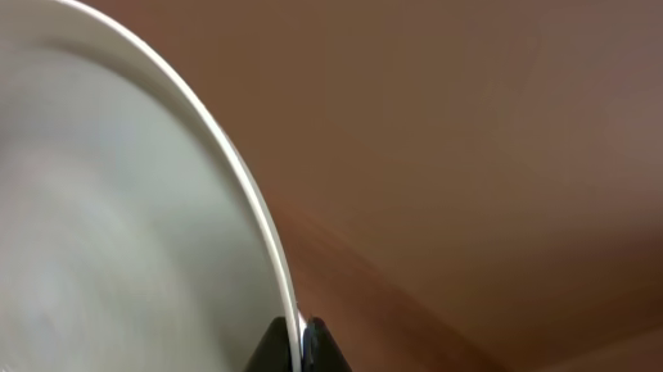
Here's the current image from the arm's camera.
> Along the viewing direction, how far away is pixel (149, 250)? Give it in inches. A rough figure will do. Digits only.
4
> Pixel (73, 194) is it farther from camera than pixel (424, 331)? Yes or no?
No.
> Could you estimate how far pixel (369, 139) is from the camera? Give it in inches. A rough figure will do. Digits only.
24
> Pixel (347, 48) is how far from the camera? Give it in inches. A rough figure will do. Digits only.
21
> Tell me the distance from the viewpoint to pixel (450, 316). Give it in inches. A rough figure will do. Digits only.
33
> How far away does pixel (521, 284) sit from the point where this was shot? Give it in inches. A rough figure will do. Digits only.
31
